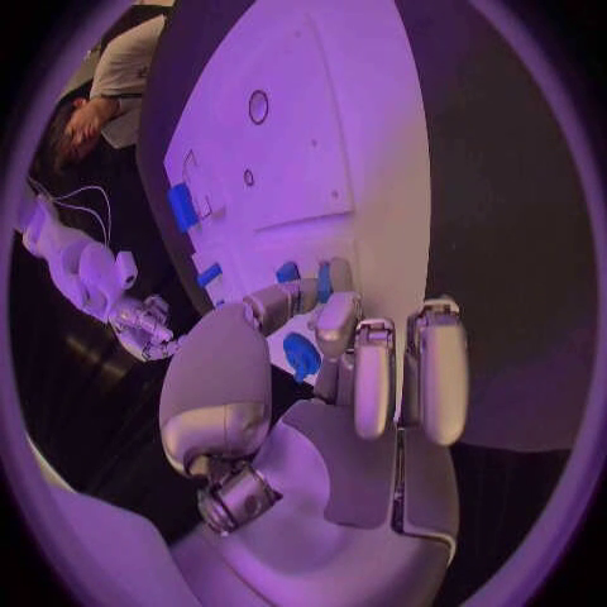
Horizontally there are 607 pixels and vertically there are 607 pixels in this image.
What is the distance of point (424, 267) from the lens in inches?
4.25

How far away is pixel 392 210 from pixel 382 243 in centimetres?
2.1

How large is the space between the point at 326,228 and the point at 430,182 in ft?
0.26

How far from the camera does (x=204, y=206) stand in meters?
0.18

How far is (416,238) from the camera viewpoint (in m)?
0.10

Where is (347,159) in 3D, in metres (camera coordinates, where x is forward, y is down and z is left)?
(0.099, -0.078, -0.028)

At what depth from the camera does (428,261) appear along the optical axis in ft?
0.34

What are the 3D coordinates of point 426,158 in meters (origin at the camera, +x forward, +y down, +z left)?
(0.074, -0.070, -0.072)

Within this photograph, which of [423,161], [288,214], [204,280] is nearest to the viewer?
[423,161]

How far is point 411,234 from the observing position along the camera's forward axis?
0.337 feet

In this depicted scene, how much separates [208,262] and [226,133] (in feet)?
0.63

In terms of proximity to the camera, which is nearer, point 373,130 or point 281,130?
point 373,130

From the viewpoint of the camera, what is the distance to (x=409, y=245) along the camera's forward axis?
0.11 m

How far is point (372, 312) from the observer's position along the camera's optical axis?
0.497ft

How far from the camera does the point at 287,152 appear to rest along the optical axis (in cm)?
11.3

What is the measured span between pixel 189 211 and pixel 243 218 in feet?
0.39

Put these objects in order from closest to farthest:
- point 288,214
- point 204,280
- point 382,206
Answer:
point 382,206 < point 288,214 < point 204,280

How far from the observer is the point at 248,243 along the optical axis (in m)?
0.19

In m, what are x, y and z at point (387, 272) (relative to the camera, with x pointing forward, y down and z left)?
(0.126, -0.020, -0.064)

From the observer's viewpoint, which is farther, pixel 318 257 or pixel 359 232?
pixel 318 257

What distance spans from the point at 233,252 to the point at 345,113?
18.6 cm

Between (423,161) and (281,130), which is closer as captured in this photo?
(423,161)

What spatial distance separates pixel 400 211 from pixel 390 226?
0.038 ft
